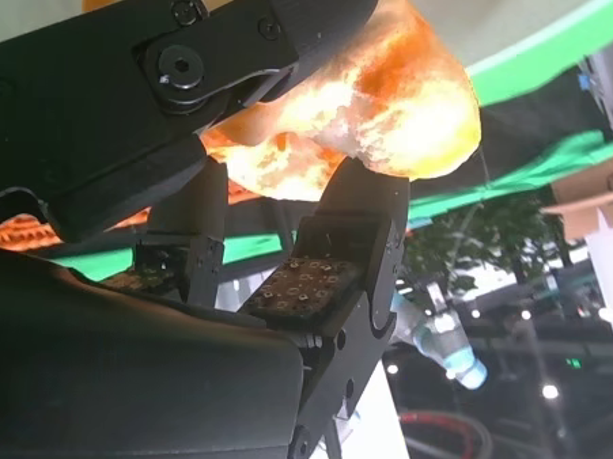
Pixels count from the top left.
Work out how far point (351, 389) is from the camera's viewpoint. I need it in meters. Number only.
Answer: 0.112
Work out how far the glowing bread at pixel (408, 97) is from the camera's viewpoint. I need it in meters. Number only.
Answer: 0.112
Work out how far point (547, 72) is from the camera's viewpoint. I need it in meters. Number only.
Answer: 0.641
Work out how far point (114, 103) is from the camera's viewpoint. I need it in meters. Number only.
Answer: 0.073
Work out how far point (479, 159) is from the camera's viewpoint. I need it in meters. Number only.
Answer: 1.038
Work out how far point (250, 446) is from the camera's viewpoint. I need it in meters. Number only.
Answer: 0.076
